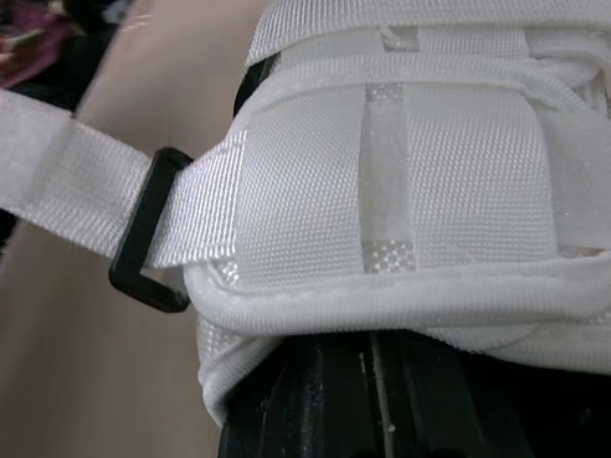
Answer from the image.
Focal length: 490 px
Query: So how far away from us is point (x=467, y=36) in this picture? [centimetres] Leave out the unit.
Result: 7.6
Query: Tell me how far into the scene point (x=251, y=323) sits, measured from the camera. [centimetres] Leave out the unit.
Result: 6.1
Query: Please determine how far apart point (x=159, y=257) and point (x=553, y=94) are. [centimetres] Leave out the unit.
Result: 6.2
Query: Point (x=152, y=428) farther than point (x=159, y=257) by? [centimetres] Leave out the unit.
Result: 4.6
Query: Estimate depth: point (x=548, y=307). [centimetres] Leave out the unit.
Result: 5.6
